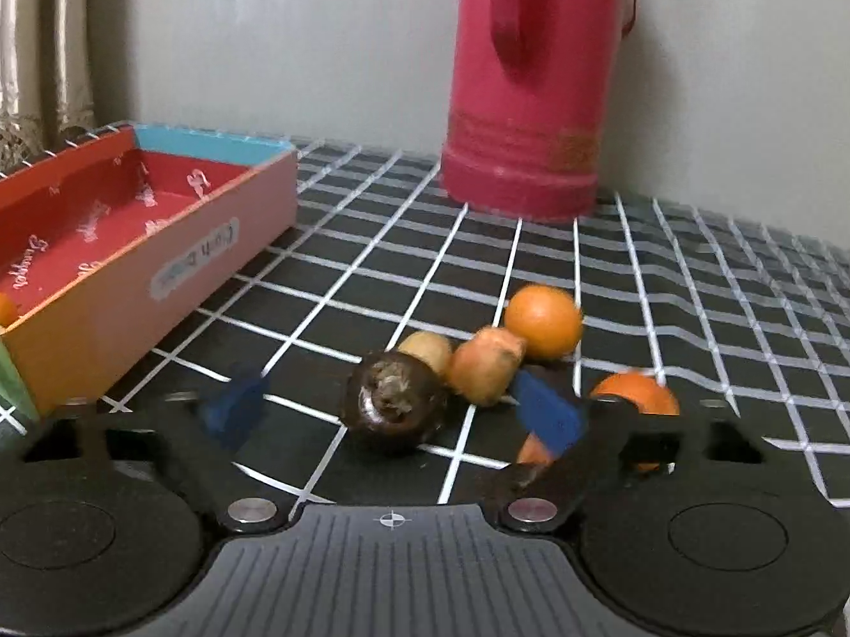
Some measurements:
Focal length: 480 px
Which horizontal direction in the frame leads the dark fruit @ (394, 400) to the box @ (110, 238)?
Left.
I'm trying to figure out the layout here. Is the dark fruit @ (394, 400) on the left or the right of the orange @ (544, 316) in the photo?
Left.
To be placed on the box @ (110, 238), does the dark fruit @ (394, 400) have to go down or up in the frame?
Up.
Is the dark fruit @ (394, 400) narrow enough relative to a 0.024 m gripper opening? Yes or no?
No.
